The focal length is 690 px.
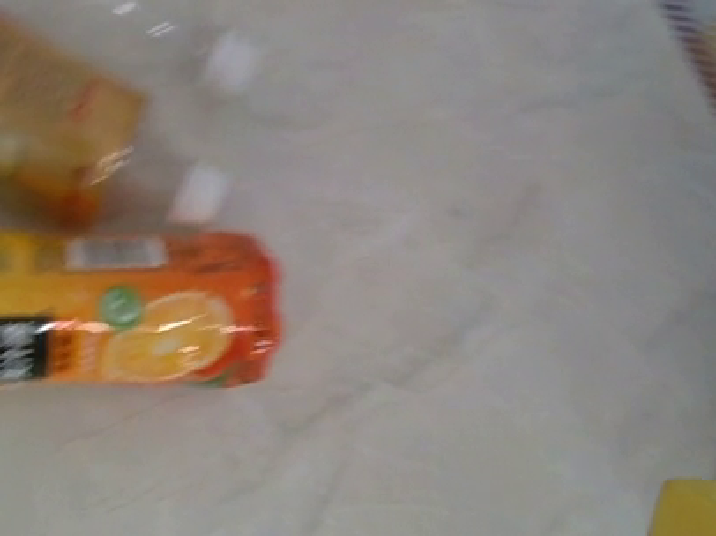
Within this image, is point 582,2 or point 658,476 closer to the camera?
point 658,476

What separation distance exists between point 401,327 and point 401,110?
0.460ft

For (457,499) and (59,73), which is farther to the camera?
(457,499)

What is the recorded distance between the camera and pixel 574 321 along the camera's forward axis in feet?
1.42

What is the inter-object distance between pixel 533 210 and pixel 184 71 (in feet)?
0.76

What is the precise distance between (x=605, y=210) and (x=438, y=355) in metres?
0.19

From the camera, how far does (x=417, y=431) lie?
13.88 inches

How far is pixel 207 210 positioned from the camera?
0.959ft

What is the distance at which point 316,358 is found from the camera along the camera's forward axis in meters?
0.34

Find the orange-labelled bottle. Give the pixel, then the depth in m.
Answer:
(103,334), 0.239 m

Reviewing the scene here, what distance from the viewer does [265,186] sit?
36.0 cm

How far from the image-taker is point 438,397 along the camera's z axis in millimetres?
365

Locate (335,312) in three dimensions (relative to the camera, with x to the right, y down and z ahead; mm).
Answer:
(-12, 23, 354)

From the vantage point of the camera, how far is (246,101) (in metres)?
0.37

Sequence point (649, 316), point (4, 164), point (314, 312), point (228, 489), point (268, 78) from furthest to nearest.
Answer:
point (649, 316), point (268, 78), point (314, 312), point (228, 489), point (4, 164)

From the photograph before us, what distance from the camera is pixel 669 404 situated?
0.45 metres

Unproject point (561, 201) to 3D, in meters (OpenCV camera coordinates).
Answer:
(0.133, -0.044, 0.467)

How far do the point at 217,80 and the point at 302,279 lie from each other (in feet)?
0.35
